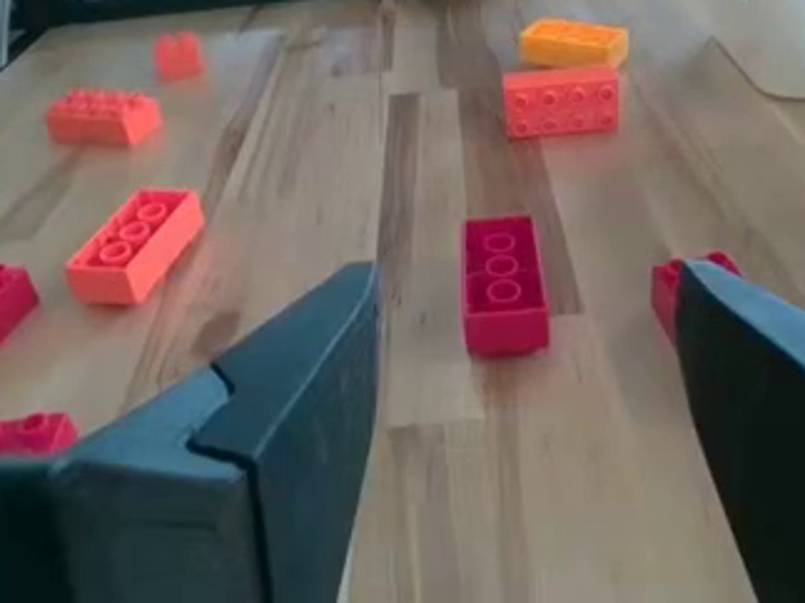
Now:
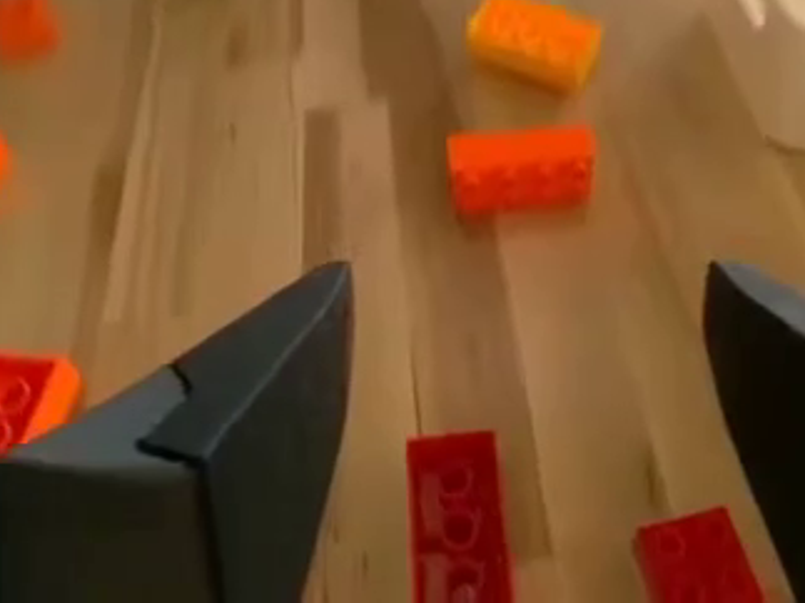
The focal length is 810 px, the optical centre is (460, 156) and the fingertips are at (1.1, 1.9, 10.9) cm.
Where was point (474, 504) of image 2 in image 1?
[515, 255]
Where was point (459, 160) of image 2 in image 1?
[511, 85]
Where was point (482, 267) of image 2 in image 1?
[527, 164]
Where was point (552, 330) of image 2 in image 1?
[584, 191]
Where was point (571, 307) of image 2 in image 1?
[601, 180]
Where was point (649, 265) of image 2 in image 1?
[667, 160]
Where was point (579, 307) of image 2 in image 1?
[607, 180]
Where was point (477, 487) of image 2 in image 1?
[518, 247]
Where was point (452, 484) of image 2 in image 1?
[498, 244]
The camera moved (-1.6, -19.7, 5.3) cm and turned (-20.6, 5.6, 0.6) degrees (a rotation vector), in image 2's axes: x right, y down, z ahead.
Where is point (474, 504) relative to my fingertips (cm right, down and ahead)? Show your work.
Match in image 1: (515, 255)
Lens distortion: small
Without the rotation = (515, 255) rotated by (20.6, -5.6, -0.6) degrees = (435, -41)
Parallax in y = -41 - 504 = -545 px
Pixels from centre = -41 - 156 = -197 px
Depth = (focal length * move down - pixels from centre * move ahead) / parallax = (810 * (-19.7) - (-197) * 5.3) / (-545) = (-15957 - (-1044.1)) / (-545) = -14912.9 / (-545) = 27.4 cm
Right of the camera = (x - centre x) * depth / focal length = (474 - 460) * 27.4 / 810 = 0.5 cm
Down from the camera = (y - centre y) * depth / focal length = (504 - 156) * 27.4 / 810 = 11.8 cm
Offset = (right, down, depth) - fingertips = (0.5, 11.8, 27.4) - (1.1, 1.9, 10.9) = (-0.6, 9.9, 16.5) cm
Would closing now pinch that exact spot? no
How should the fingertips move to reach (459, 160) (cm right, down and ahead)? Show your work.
Match in image 1: (511, 85)
Lens distortion: small
Without the rotation = (511, 85) rotated by (20.6, -5.6, -0.6) degrees = (430, -232)
Parallax in y = -232 - 160 = -392 px
Pixels from centre = -232 - 156 = -388 px
Depth = (focal length * move down - pixels from centre * move ahead) / parallax = (810 * (-19.7) - (-388) * 5.3) / (-392) = (-15957 - (-2056.4)) / (-392) = -13900.6 / (-392) = 35.5 cm
Right of the camera = (x - centre x) * depth / focal length = (459 - 460) * 35.5 / 810 = 0.0 cm
Down from the camera = (y - centre y) * depth / focal length = (160 - 156) * 35.5 / 810 = 0.2 cm
Offset = (right, down, depth) - fingertips = (0.0, 0.2, 35.5) - (1.1, 1.9, 10.9) = (-1.1, -1.7, 24.6) cm
Would closing now pinch that exact spot? no
